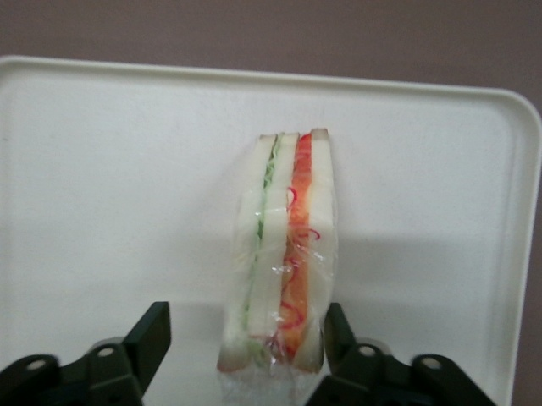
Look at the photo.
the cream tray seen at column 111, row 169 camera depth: 22.3cm
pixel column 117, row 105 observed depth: 22.0cm
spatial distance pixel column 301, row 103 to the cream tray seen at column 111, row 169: 13.7cm
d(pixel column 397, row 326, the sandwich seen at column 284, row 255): 14.2cm
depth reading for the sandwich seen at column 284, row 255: 14.3cm
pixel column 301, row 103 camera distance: 22.3cm
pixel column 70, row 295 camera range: 22.9cm
